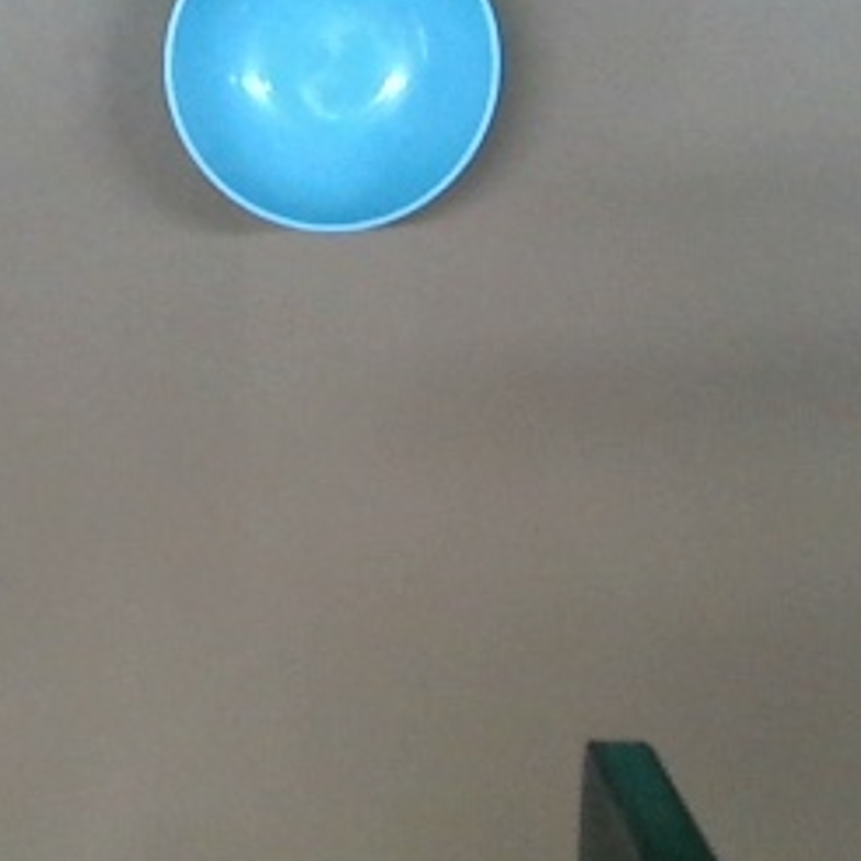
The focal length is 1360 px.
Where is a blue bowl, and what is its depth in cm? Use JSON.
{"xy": [334, 40], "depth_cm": 59.0}
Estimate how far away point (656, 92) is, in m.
0.60
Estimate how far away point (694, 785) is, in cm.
66.7
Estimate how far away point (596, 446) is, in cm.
63.4
